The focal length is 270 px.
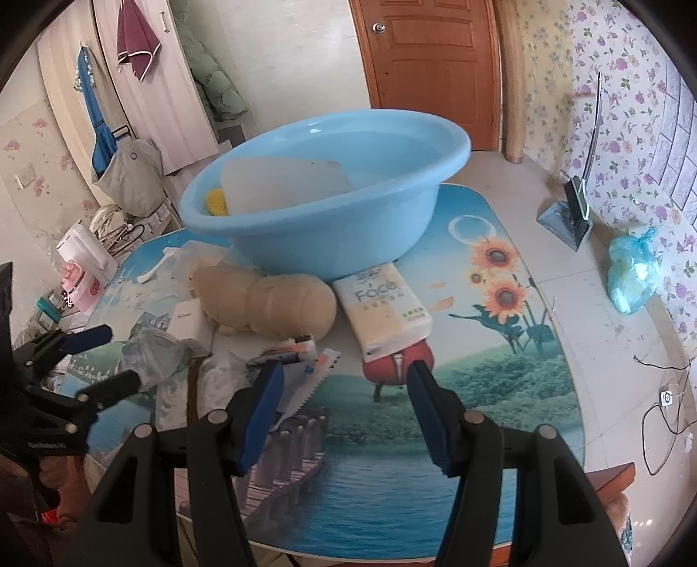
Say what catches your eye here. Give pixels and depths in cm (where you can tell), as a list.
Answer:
- tissue pack [383,309]: 16.2 cm
- light blue basin [348,236]: 15.5 cm
- tan plush toy [270,300]: 15.5 cm
- clear plastic box [283,183]
- saw-edged packet [313,375]: 13.0 cm

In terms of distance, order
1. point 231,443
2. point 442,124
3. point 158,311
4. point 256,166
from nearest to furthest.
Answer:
point 231,443
point 256,166
point 442,124
point 158,311

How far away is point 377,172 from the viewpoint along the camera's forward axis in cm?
27.9

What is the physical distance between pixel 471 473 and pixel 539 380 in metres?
0.119

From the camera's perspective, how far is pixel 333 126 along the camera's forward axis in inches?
10.85

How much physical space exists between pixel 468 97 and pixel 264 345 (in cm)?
178.4

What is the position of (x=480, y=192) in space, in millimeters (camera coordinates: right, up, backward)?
(685, 521, -1162)

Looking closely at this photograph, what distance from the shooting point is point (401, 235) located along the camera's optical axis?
179 mm

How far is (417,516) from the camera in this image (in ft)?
0.323

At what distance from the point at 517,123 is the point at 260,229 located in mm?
1782

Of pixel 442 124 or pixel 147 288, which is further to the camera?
pixel 147 288

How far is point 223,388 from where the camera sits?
0.138 metres

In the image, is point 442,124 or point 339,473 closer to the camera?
point 339,473

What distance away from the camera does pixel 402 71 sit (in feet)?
3.552

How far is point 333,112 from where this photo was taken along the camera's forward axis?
4.186 feet

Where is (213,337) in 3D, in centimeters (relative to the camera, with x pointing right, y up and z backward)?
(-10.9, -3.5, -20.0)

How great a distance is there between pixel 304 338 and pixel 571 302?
99.2 centimetres

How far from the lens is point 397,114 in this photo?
0.793 ft
